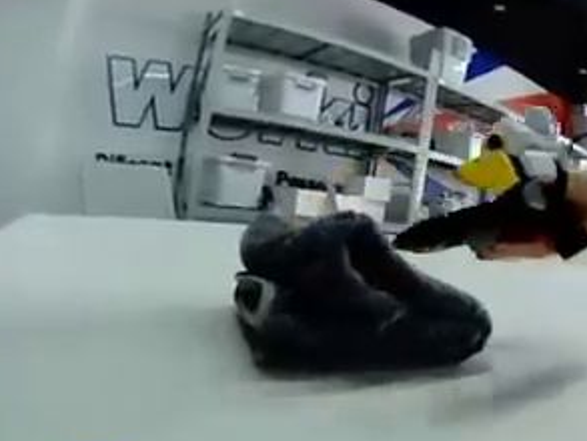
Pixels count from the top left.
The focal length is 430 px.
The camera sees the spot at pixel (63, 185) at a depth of 2306 mm.
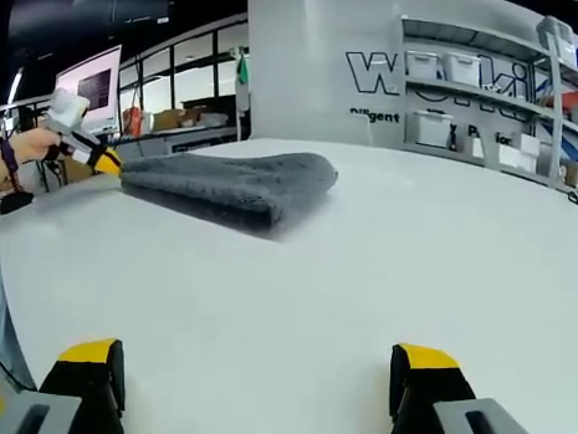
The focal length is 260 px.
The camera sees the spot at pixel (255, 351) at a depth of 131 mm.
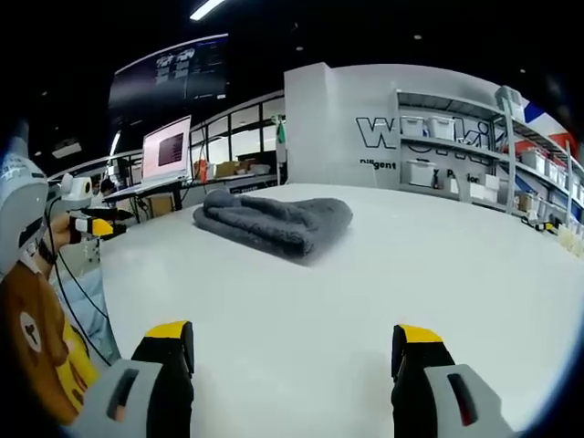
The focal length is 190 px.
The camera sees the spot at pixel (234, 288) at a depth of 206 mm.
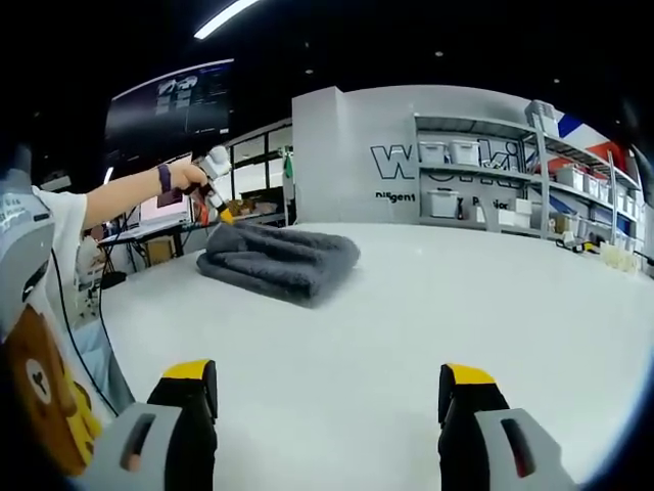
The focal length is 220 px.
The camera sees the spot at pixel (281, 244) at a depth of 396 mm.
